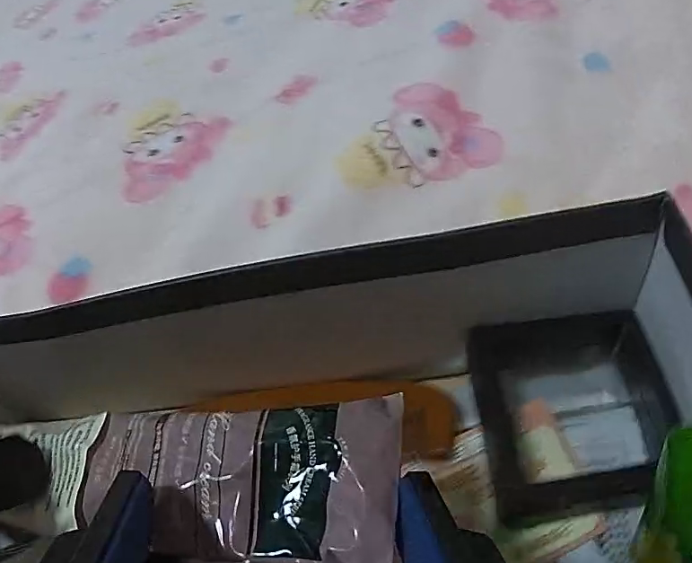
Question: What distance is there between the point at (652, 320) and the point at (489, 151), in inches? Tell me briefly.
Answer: The real-world distance between the point at (652, 320) and the point at (489, 151) is approximately 5.9 inches.

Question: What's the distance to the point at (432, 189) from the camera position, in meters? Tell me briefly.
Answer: The depth of the point at (432, 189) is 0.290 meters.

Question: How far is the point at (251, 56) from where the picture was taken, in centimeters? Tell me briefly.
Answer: The z-distance from the camera to the point at (251, 56) is 41.1 centimeters.

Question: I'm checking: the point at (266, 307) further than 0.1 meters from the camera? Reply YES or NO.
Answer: YES

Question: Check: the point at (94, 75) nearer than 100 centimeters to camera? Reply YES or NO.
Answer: YES

